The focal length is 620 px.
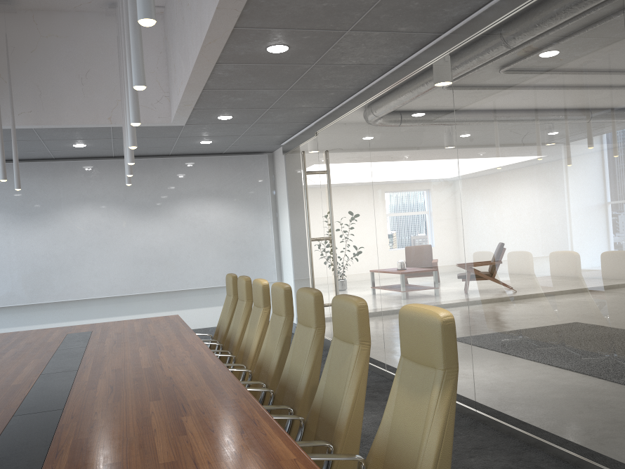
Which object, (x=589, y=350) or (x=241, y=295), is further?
(x=241, y=295)

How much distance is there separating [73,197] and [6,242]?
4.39 ft

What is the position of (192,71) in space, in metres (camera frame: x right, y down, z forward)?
(-1.19, -1.62, 6.19)

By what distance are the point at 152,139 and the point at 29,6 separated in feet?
8.44

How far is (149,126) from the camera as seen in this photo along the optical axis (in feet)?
29.0

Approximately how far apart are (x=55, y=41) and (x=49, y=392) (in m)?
5.81

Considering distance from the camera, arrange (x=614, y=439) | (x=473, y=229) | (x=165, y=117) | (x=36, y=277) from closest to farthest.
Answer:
(x=614, y=439) → (x=473, y=229) → (x=165, y=117) → (x=36, y=277)

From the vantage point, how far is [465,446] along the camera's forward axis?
4.95 meters

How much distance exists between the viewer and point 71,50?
8289mm

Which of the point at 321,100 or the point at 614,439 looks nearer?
the point at 614,439

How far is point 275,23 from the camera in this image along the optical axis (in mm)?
5048

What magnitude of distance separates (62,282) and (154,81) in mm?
4395

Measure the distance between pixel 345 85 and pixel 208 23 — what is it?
262cm

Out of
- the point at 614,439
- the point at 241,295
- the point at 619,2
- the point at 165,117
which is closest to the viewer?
the point at 619,2

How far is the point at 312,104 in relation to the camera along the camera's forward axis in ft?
26.8

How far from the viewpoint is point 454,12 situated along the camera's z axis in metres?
5.12

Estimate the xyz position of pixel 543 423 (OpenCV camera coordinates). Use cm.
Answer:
(175, 144, 472)

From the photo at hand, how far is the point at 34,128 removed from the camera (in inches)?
327

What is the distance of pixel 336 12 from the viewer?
492cm

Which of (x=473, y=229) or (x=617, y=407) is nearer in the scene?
(x=617, y=407)

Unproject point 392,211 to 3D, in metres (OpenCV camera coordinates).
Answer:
(0.90, -0.26, 7.07)

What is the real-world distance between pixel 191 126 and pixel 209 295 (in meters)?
3.95

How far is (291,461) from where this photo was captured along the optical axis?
239 centimetres
